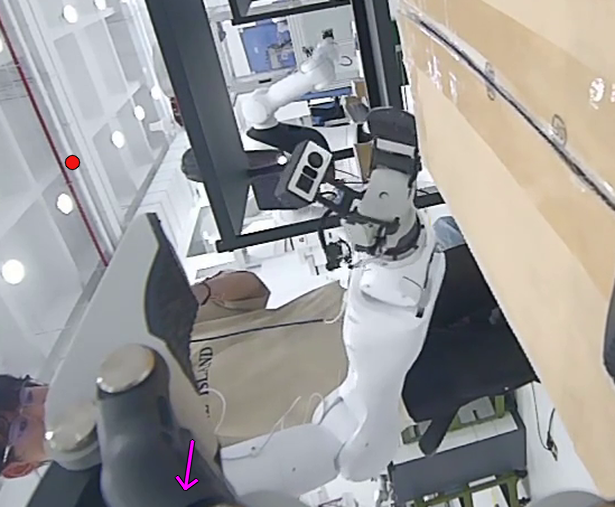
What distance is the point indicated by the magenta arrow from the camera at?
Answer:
7.4cm.
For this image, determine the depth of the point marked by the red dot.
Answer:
476.5cm.
